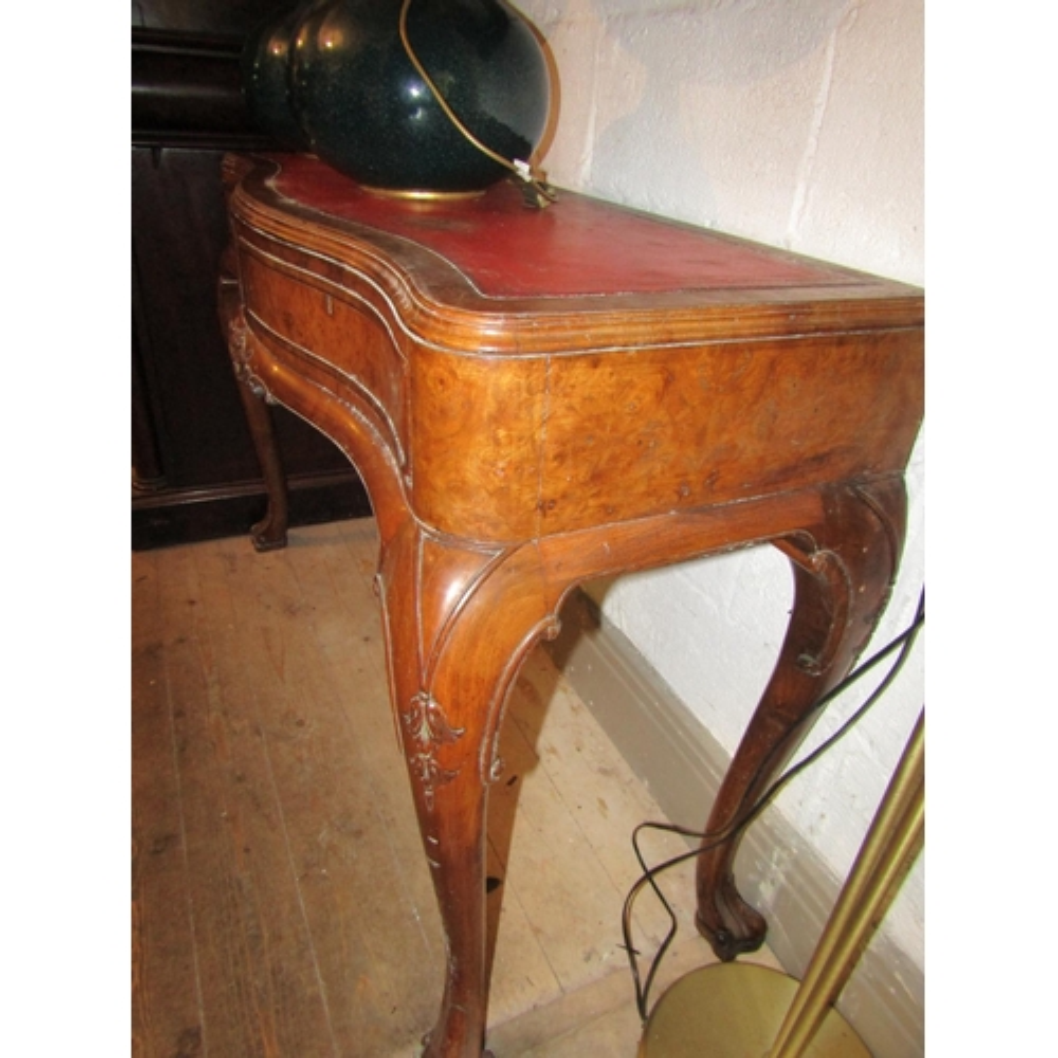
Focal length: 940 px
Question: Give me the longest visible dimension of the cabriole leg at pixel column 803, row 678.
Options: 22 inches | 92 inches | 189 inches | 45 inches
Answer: 22 inches

